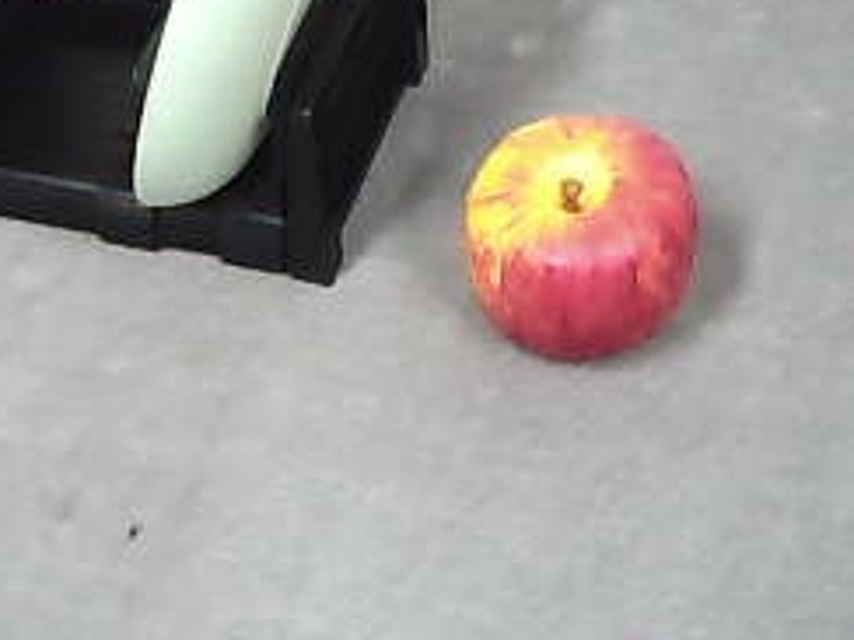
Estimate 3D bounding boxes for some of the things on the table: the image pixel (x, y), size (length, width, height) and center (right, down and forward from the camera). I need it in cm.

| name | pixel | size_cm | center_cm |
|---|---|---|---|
| red apple | [579, 229] | [6.5, 5.9, 6.4] | [4.4, -1.5, 50.8] |

